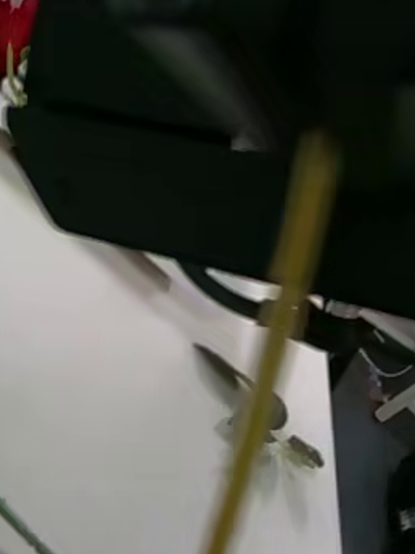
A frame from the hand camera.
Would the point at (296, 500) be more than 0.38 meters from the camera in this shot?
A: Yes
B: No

A: Yes

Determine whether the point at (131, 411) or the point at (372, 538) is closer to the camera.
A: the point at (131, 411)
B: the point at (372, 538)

A: the point at (131, 411)

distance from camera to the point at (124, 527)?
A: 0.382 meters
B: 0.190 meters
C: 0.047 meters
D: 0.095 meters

A: 0.382 meters

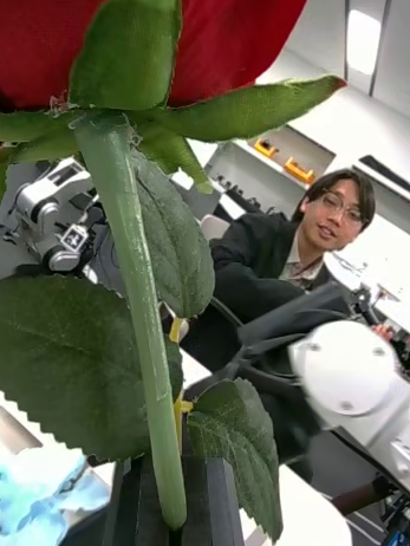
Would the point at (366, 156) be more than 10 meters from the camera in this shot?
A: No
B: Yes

A: No

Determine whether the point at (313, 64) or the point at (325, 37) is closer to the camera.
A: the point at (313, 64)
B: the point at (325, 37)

B: the point at (325, 37)

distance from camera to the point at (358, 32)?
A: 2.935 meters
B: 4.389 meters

B: 4.389 meters

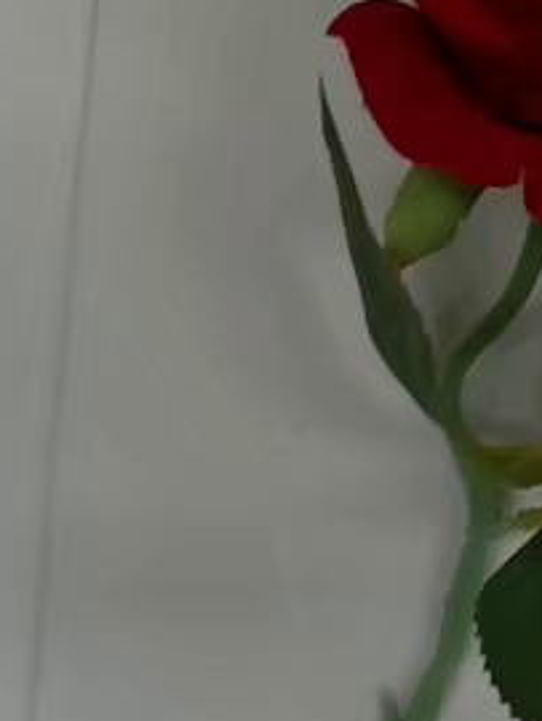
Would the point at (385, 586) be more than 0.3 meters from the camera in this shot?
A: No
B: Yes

A: No

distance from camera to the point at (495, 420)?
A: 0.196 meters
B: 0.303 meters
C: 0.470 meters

A: 0.196 meters

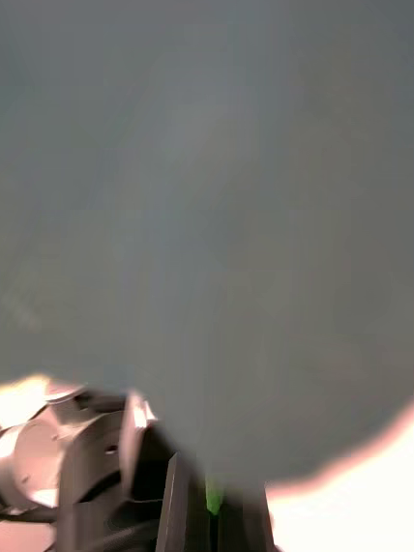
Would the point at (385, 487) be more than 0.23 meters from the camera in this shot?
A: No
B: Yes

B: Yes

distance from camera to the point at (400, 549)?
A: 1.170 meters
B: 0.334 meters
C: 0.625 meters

B: 0.334 meters

